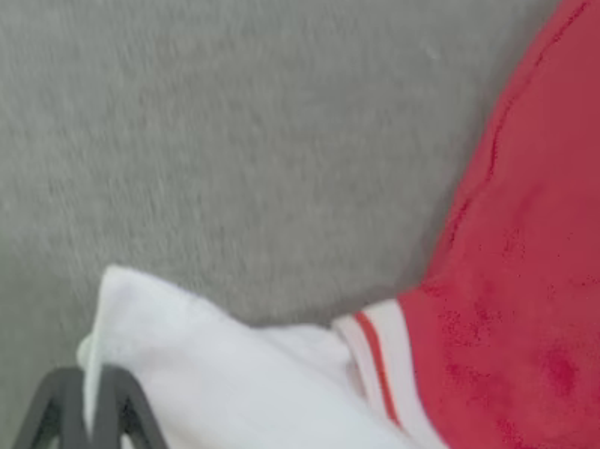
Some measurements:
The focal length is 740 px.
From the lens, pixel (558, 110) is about 23 centimetres away.
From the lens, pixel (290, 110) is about 21 centimetres away.
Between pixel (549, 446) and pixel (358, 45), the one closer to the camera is pixel (549, 446).
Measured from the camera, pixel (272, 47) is 21 centimetres away.
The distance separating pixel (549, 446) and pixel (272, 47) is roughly 12 centimetres.
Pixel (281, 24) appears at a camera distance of 22 centimetres.
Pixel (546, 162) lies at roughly 22 centimetres from the camera.
